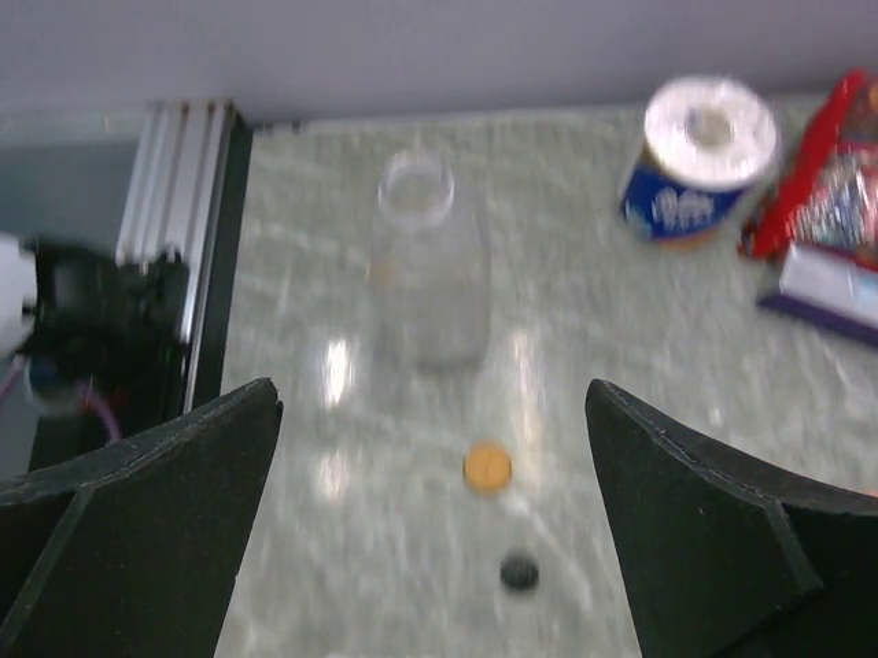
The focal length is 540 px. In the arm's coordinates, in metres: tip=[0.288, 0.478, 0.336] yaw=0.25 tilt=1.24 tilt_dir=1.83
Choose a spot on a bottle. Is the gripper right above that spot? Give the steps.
Bottle: pixel (431, 259)
Going straight down, the gripper lands at: (458, 486)
Gap right in the picture ~ -0.012 m
Gap up in the picture ~ 0.115 m
Picture right, in the arm's axes = (cos(yaw), sin(yaw)) = (cos(0.25), sin(0.25)) = (0.969, 0.247)
Picture up, in the arm's axes = (-sin(yaw), cos(yaw)) = (-0.247, 0.969)
Move = gap right * picture right + gap up * picture up = -0.012 * (0.969, 0.247) + 0.115 * (-0.247, 0.969) = (-0.040, 0.108) m
New position = tip + move = (0.288, 0.478) + (-0.040, 0.108) = (0.248, 0.586) m
Distance to move = sqrt((-0.040)**2 + 0.108**2) = 0.115 m
Lined up (within 0.02 m)? 0.115 >= 0.02, so no
